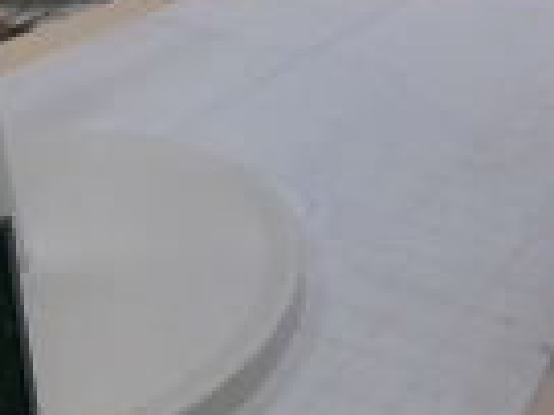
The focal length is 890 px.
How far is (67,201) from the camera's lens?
357mm

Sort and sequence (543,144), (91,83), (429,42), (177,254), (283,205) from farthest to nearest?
(429,42)
(91,83)
(543,144)
(283,205)
(177,254)

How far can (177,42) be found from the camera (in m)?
0.544

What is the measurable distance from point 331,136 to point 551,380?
0.190 m

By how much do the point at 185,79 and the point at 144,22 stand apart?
101mm

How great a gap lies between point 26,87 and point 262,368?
27.3cm

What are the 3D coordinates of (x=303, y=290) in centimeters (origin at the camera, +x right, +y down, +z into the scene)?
(1.0, 3.0, 31.6)

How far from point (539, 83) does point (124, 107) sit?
0.223 meters

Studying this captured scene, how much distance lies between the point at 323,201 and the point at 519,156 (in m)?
0.098

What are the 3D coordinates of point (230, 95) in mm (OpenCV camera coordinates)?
(-23, -59, 473)

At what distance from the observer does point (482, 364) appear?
27.8 centimetres

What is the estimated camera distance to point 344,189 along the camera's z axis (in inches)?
15.01

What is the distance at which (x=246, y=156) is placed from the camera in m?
0.409

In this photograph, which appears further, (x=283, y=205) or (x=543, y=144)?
(x=543, y=144)

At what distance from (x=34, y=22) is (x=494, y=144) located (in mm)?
2132

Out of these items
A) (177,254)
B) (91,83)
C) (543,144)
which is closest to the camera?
(177,254)

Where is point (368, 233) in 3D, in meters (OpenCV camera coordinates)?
(0.037, 0.010, 0.348)

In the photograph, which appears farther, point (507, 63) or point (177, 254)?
point (507, 63)

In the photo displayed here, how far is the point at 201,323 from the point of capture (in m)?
0.285

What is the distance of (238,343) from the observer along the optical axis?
0.907 feet

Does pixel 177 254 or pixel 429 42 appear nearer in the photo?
pixel 177 254

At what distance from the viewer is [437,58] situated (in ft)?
1.677

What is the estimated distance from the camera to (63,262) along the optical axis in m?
0.319
